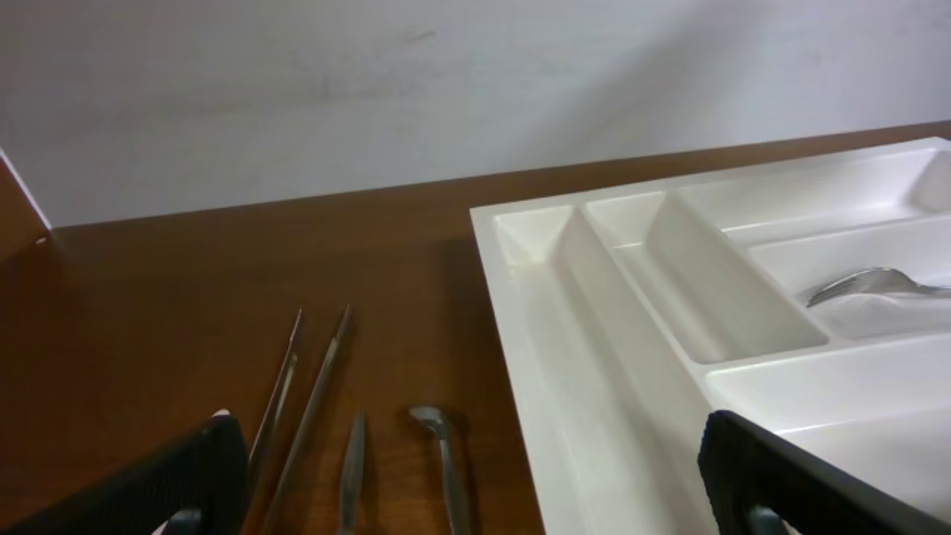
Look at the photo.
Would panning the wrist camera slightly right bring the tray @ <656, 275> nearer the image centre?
yes

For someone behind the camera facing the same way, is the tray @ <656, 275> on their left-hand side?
no

